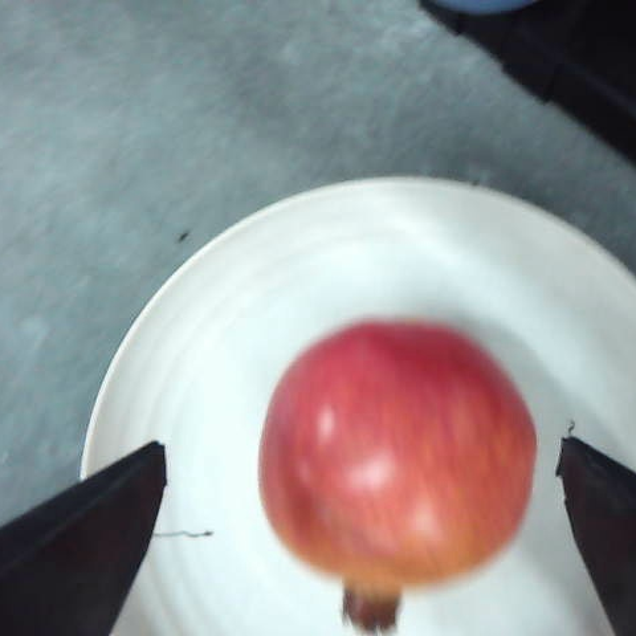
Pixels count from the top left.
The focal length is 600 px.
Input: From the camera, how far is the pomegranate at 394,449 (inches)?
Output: Roughly 5.7 in.
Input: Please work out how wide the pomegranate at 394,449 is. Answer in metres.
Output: About 0.077 m.
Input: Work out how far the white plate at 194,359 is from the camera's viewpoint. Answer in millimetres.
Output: Approximately 219 mm.
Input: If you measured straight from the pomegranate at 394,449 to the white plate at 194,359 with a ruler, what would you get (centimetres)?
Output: Looks like 10.4 cm.
